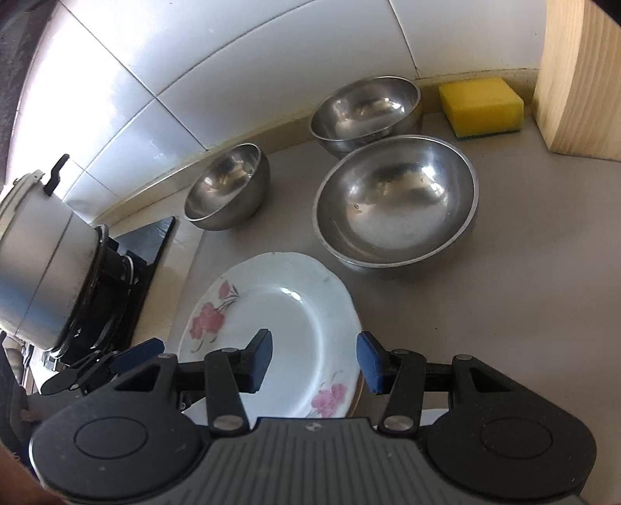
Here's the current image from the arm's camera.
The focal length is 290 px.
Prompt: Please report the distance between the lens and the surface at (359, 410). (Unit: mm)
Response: Around 173 mm

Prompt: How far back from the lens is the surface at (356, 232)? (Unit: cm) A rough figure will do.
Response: Around 20 cm

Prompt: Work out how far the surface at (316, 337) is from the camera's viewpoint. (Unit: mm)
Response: Around 199 mm

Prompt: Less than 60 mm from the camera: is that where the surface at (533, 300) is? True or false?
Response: False

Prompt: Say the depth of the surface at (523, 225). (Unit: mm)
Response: Around 170 mm

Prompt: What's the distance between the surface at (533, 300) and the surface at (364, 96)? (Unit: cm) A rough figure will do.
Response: Around 25 cm

